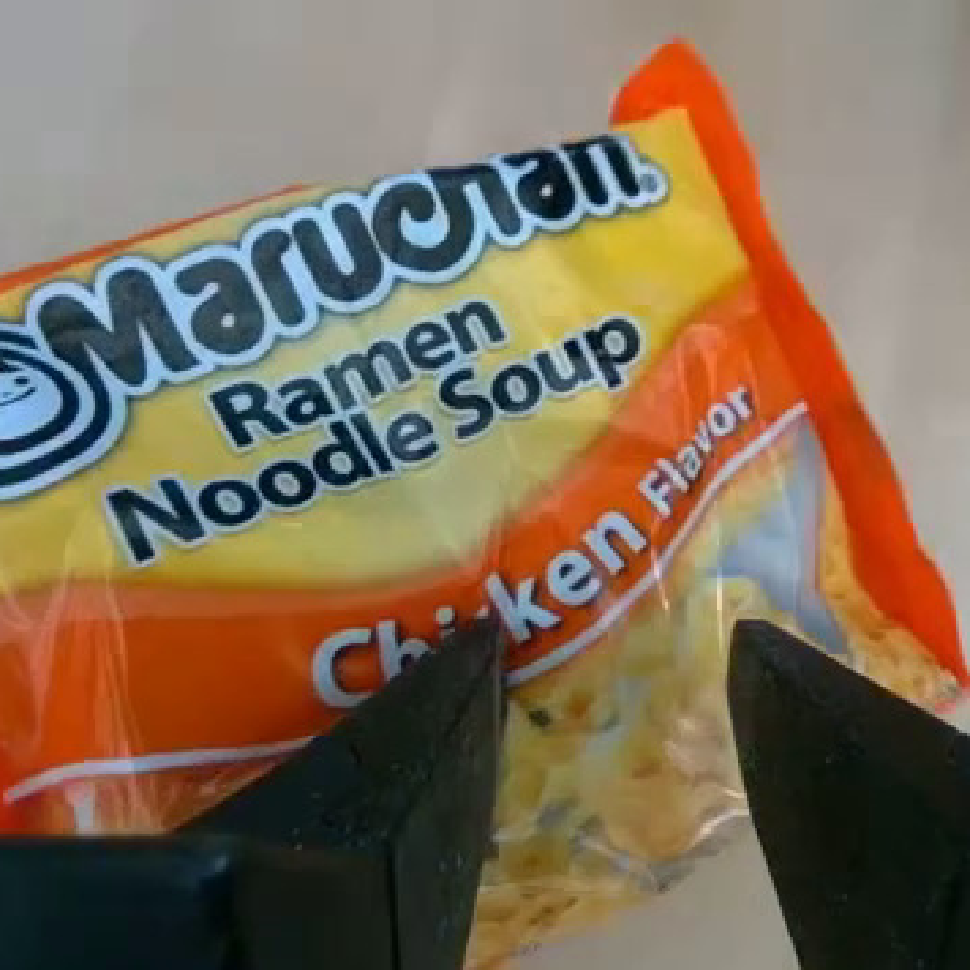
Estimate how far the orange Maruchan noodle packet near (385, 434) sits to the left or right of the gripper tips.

1.1 inches to the left, roughly.

